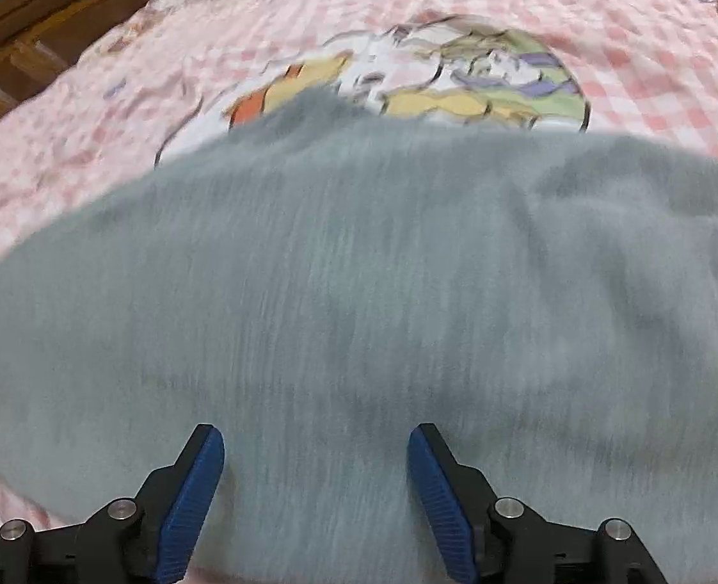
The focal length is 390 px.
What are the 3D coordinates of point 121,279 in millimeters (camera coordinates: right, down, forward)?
(-115, -8, 167)

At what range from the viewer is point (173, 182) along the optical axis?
0.607ft

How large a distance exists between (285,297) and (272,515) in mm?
78

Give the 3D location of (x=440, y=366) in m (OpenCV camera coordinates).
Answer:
(0.026, 0.023, 0.121)

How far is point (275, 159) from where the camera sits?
176mm

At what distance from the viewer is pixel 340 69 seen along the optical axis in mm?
265

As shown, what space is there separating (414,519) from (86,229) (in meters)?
0.23

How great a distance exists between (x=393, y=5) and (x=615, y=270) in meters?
0.41

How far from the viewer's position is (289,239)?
0.510 ft

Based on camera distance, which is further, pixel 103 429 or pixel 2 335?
pixel 2 335

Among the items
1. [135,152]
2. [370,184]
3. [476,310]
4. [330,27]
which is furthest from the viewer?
[330,27]

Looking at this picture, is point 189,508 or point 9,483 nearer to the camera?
point 189,508

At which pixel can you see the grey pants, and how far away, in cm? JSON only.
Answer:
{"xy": [381, 310], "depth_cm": 13.3}

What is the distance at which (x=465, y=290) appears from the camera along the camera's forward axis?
0.13m

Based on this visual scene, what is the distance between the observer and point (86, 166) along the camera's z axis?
0.35 meters

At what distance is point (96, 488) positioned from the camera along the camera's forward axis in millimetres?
127

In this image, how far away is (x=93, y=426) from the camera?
0.465 feet

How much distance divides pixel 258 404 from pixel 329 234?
0.07 metres
